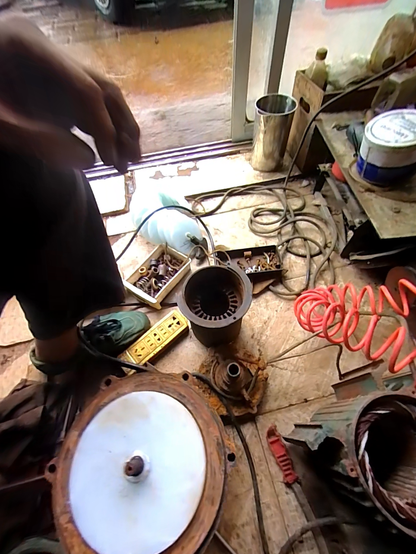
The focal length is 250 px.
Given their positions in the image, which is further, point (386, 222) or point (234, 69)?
point (234, 69)

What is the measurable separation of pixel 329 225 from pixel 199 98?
2.552ft

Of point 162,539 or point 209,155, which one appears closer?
point 162,539

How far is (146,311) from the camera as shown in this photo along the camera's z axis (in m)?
0.680

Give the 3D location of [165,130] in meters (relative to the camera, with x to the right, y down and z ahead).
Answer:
(-0.177, -0.615, 1.048)

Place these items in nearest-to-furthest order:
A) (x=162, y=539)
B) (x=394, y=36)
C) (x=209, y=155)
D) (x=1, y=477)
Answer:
(x=162, y=539), (x=1, y=477), (x=394, y=36), (x=209, y=155)

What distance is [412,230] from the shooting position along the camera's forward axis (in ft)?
1.677

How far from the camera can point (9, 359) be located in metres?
0.642

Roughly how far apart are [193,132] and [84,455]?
114.6 cm

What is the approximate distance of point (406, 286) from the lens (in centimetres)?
53.8

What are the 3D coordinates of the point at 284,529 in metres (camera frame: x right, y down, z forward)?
(0.139, 0.462, 0.456)

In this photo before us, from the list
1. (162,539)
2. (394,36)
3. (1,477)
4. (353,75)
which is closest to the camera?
(162,539)

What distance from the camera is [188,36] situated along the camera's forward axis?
155.5 cm

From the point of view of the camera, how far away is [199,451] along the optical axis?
0.212 m

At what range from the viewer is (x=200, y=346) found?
627 millimetres

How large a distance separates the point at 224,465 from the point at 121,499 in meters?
0.085

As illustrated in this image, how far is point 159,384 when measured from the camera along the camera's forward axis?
0.247 metres

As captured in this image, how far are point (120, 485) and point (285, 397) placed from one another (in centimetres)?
44.9

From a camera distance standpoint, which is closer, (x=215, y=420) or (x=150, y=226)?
(x=215, y=420)

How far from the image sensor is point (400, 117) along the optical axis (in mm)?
536

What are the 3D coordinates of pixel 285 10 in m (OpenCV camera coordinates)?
(0.200, -0.685, 0.639)

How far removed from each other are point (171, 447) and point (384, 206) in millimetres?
612

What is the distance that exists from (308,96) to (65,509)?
1037mm
